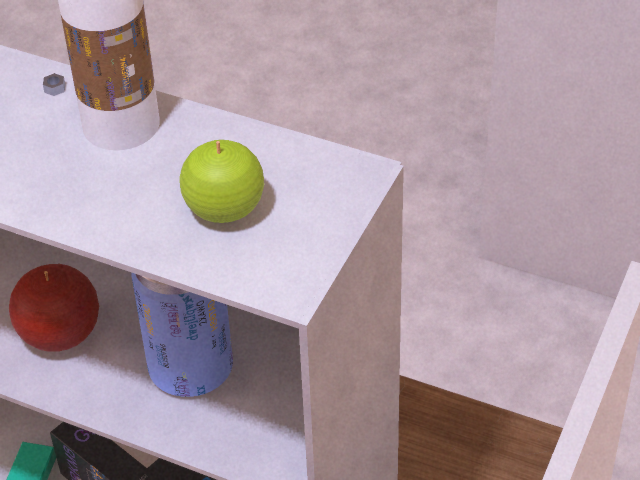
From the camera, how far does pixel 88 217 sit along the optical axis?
3.578 ft

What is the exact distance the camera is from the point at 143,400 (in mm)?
1260

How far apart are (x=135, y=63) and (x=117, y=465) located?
18.45 inches

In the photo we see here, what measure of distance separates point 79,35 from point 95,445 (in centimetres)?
49.7

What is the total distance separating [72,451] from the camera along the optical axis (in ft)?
4.661

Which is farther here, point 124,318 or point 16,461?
point 16,461

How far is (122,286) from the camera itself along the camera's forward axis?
1350 millimetres

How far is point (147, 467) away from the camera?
1.404 meters

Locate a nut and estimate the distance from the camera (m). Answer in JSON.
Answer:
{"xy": [54, 84], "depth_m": 1.195}

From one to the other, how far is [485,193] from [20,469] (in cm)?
144.3

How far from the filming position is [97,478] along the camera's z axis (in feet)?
4.642

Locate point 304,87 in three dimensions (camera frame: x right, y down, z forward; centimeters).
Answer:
(-3.4, -33.1, 323.7)

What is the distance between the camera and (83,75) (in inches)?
43.01

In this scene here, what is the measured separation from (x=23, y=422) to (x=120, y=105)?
535mm

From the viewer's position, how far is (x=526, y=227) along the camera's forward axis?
2.762 meters

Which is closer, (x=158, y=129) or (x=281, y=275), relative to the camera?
(x=281, y=275)

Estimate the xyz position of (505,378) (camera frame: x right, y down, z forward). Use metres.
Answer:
(0.332, 0.248, 2.672)

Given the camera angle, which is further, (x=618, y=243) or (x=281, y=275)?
(x=618, y=243)
